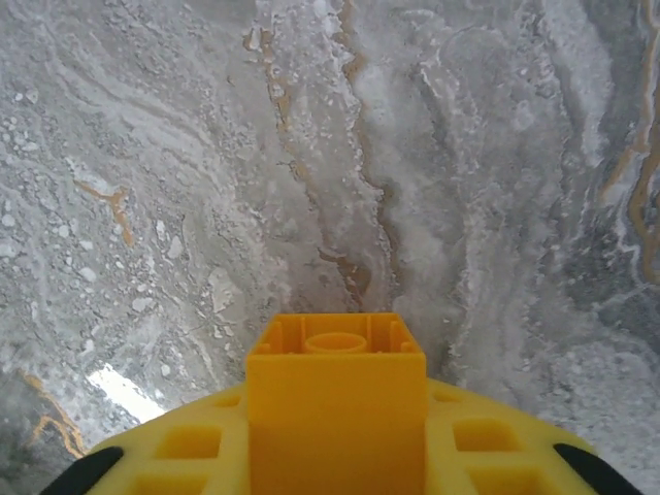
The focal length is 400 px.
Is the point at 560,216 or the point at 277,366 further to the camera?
the point at 560,216

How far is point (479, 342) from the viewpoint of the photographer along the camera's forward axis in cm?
10.2

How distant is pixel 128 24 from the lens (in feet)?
0.323

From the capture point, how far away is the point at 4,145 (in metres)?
0.101

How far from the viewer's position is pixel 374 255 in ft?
0.331

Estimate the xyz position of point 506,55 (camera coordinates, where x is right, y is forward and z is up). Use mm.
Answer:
(43, 97, 47)

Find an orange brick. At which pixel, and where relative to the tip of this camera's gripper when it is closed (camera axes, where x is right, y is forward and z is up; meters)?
[337, 407], offset (0.000, -0.025, 0.008)

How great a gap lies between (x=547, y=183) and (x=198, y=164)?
0.087m

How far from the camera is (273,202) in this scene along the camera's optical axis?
0.330 feet

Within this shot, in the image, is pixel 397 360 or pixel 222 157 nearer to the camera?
pixel 397 360

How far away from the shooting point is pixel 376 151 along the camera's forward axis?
99 mm

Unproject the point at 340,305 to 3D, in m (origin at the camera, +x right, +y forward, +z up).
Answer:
(0.002, 0.102, -0.015)

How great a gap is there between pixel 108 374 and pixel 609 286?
0.131 metres

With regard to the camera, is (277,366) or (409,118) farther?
(409,118)

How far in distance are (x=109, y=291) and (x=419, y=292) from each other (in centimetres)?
7.9

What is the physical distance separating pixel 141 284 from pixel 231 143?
0.140 ft

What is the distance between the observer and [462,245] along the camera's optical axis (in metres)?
0.100

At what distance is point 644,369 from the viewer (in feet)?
0.332
